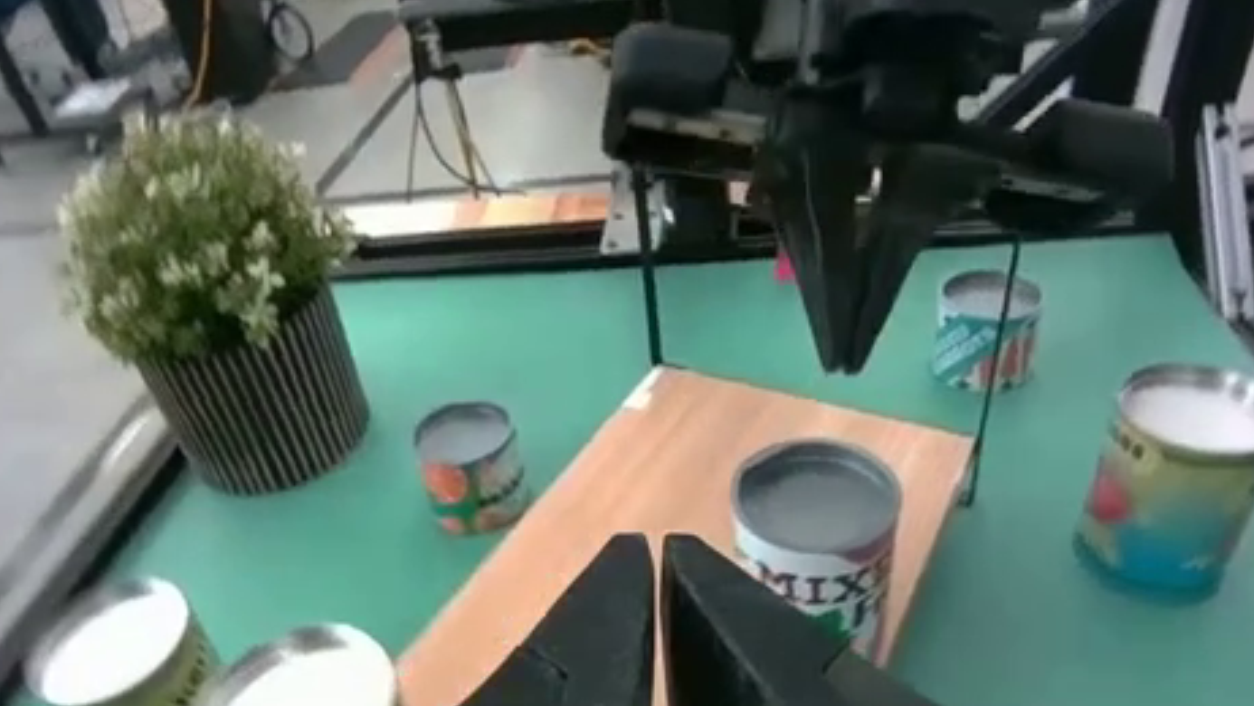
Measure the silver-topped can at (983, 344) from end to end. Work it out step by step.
Real size ~ 8.0 cm
Opposite edges: (978, 389), (994, 271)
Apparent size = sqrt((994 - 978)**2 + (389 - 271)**2) = 119 px
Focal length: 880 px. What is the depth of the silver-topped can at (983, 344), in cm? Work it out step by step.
Depth = focal length * real size / apparent size = 880 * 8.0 / 119 = 59.2 cm
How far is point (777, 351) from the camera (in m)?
0.637
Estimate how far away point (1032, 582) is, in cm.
44.8
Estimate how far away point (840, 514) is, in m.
0.336
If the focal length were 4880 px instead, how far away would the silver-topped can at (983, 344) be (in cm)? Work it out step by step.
Depth = focal length * real size / apparent size = 4880 * 8.0 / 119 = 328.1 cm
